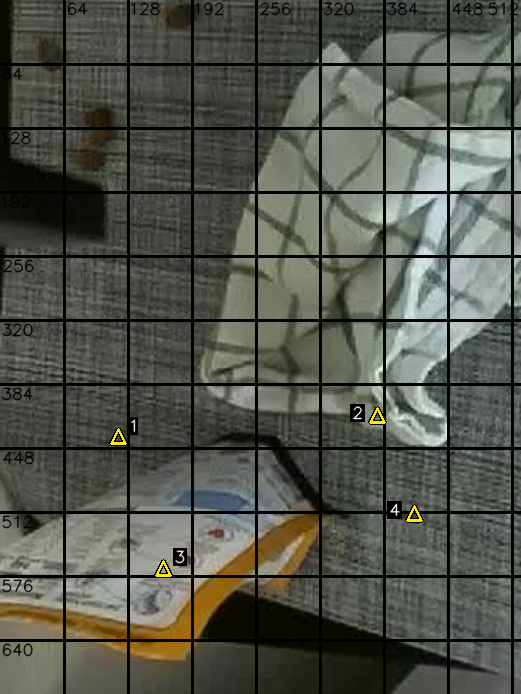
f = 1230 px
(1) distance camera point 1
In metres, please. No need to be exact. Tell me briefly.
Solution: The z-distance from the camera to point 1 is 0.69 metres.
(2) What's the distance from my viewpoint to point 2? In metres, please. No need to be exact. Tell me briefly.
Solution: The distance between the lens and point 2 is 0.52 metres.
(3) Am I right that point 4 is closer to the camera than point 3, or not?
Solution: No.
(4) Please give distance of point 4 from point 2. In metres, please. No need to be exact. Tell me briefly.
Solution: A straight line from point 4 to point 2 would be 0.10 metres long.
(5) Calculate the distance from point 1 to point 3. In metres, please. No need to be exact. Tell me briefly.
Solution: A string stretched from point 1 to point 3 would measure 0.19 metres.
